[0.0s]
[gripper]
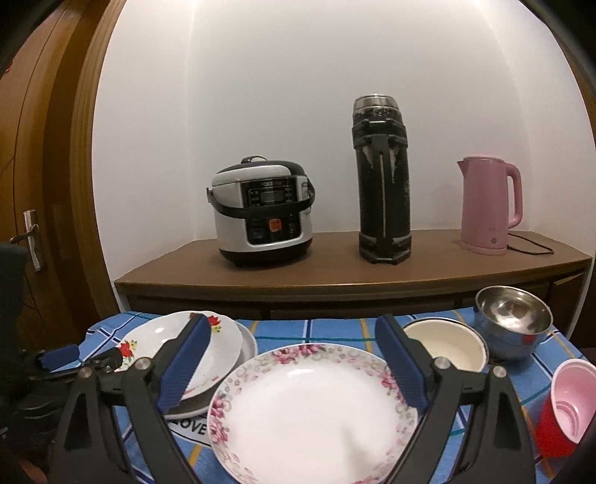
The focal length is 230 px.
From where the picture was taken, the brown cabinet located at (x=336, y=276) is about 377 mm away.
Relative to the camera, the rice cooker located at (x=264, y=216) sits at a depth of 404 mm.
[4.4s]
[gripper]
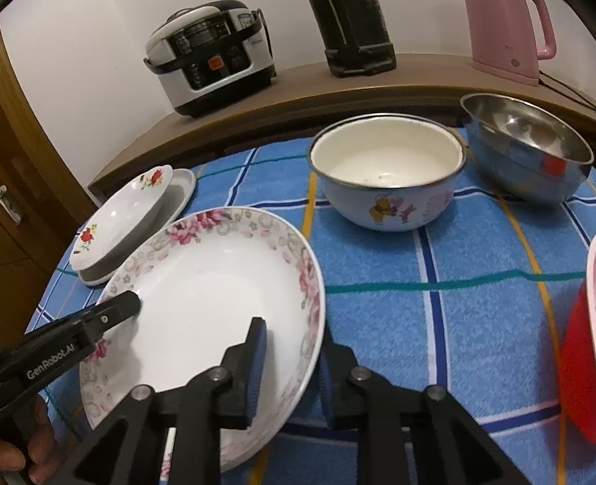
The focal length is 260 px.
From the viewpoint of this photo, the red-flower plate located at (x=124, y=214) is 300 mm away.
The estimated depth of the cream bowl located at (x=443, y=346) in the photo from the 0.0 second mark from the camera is 208 mm.
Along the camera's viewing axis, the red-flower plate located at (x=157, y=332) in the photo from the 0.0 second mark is 277 mm out.
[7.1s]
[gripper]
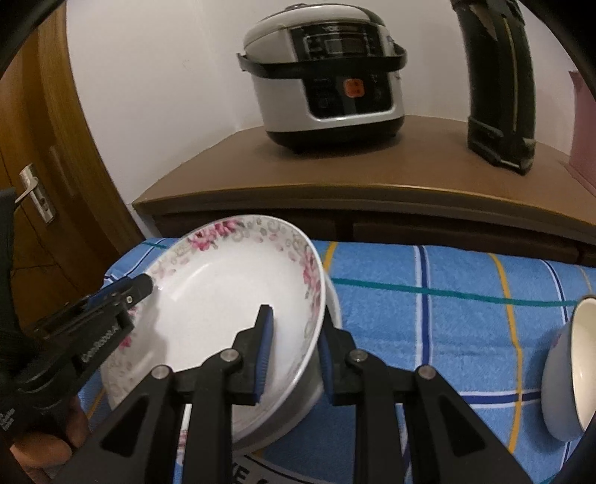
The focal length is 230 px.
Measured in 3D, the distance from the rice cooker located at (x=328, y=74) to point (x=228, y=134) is 465 mm.
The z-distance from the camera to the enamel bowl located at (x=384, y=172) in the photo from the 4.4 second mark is 201 mm.
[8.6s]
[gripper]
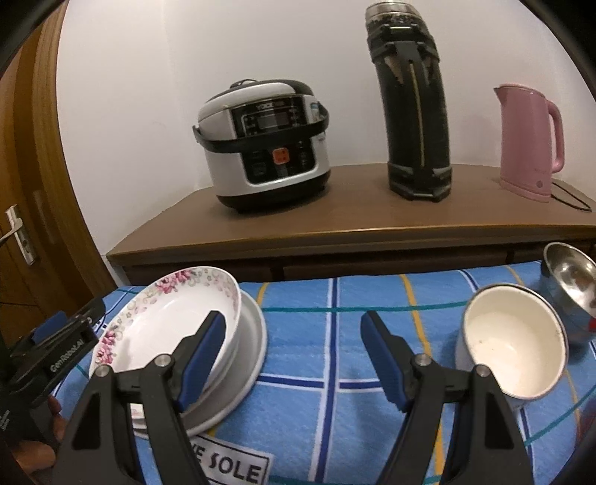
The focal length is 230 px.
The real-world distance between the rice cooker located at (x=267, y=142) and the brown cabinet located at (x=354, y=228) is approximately 162 mm.
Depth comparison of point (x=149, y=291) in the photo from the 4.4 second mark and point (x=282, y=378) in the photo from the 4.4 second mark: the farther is point (x=149, y=291) in the photo from the 4.4 second mark.
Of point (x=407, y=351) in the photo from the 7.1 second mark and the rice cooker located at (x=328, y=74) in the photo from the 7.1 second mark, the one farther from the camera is the rice cooker located at (x=328, y=74) in the photo from the 7.1 second mark.
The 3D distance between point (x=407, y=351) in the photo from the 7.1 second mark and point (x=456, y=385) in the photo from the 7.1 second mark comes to 42 mm.
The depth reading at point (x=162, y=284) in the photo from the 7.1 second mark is 179 mm.
